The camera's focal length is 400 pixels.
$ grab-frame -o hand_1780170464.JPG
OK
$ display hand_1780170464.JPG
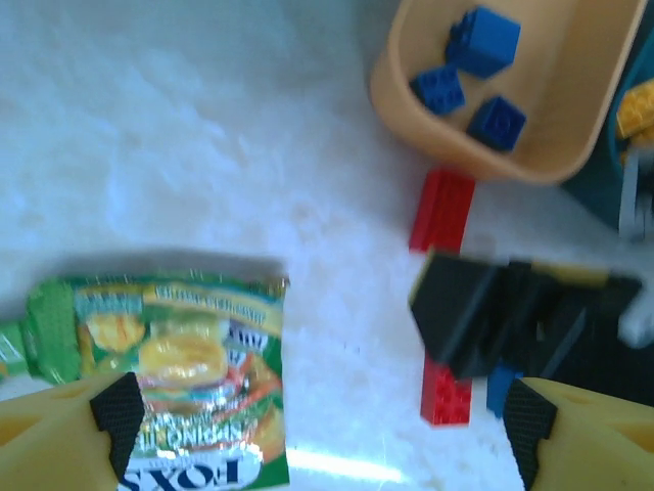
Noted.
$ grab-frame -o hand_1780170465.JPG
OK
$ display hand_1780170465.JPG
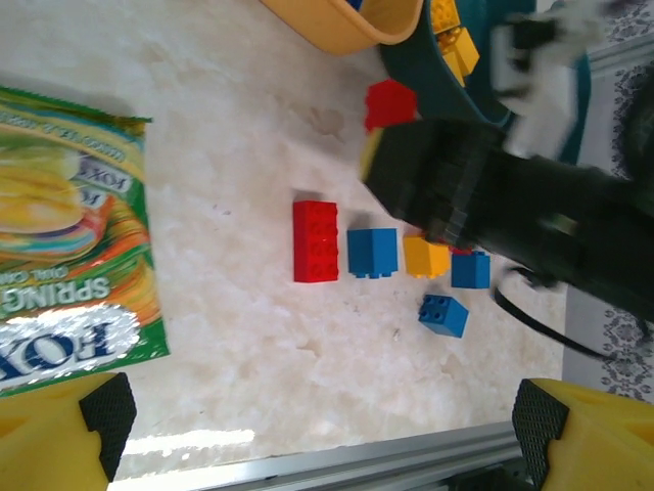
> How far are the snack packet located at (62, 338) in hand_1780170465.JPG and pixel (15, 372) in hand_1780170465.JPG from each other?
0.024 meters.
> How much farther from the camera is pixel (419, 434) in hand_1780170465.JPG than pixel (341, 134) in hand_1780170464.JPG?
0.128 meters.
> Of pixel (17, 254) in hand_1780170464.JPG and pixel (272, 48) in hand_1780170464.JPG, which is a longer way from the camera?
Pixel (272, 48) in hand_1780170464.JPG.
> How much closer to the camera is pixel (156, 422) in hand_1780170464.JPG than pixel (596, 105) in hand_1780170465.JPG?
0.575 meters.
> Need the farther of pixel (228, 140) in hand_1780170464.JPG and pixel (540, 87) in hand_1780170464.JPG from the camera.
Pixel (540, 87) in hand_1780170464.JPG.
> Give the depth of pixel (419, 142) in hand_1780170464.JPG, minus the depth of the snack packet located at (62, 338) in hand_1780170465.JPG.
0.093 meters.
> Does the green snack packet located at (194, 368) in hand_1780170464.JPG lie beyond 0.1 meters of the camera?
Yep.
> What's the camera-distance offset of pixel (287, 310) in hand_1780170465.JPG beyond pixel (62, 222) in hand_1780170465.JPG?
0.121 meters.
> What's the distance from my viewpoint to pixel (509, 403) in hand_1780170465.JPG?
0.560 meters.
